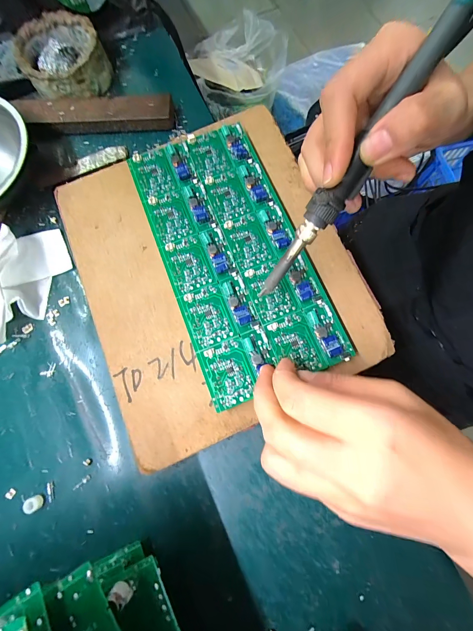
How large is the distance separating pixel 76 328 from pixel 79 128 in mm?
211

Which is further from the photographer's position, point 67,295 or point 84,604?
point 67,295

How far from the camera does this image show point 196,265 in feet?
0.72

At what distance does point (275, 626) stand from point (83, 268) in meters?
0.30

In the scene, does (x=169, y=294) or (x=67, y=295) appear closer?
(x=169, y=294)

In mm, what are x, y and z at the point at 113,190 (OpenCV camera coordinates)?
(-113, -114, 254)

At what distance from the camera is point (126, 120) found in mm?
278

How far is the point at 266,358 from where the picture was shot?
7.94 inches

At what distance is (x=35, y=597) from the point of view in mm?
133

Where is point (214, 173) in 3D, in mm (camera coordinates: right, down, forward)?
(-19, -123, 236)

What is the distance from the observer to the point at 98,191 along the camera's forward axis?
0.26m

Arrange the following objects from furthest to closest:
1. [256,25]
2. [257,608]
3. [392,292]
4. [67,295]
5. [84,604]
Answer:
[256,25], [392,292], [67,295], [257,608], [84,604]

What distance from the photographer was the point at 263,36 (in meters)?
0.61

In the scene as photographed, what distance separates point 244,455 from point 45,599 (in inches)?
4.97

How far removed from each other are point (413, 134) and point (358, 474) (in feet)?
0.52

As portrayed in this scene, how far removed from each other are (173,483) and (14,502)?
0.395ft

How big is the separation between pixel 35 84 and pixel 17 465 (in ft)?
1.20

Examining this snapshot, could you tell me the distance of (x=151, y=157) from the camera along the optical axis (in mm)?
244

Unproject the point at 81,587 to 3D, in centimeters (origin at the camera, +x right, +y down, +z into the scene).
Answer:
(-7.3, 12.8, 13.9)

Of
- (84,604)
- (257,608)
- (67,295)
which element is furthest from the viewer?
(67,295)

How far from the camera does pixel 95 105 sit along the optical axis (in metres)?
0.28

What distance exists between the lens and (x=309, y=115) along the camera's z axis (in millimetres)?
708
